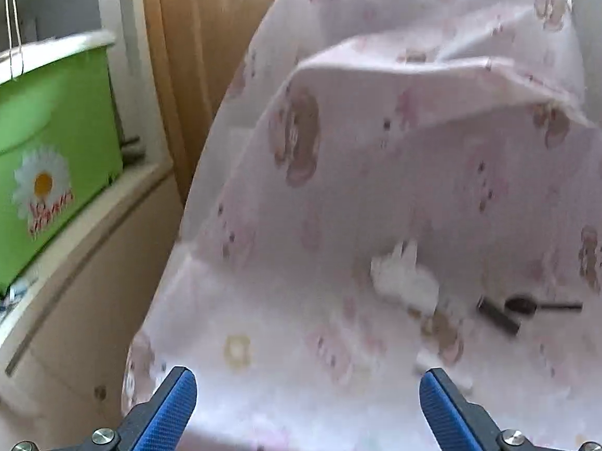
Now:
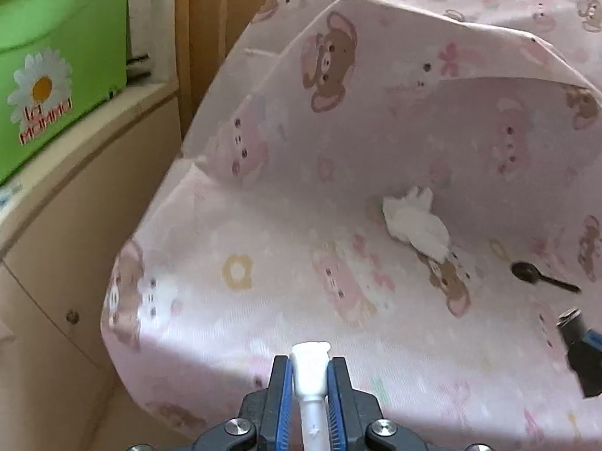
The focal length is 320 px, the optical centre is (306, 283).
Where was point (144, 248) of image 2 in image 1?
[151, 337]
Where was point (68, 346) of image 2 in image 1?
[98, 419]
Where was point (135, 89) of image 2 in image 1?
[132, 172]
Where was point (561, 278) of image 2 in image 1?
[562, 299]
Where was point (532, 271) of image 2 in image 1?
[527, 304]
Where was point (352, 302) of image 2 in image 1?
[344, 368]
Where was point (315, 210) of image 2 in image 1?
[305, 281]
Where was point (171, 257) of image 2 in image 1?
[177, 343]
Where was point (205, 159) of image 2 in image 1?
[197, 247]
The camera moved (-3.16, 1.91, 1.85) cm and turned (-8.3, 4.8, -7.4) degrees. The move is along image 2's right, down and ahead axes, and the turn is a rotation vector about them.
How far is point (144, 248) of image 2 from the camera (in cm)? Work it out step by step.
In image 1: (151, 337)
Lens distortion: too large to triangulate
Depth by eye ≈ 22.0 cm
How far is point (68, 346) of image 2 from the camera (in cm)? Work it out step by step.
In image 1: (98, 419)
Lens distortion: too large to triangulate
Depth by eye ≈ 38.3 cm
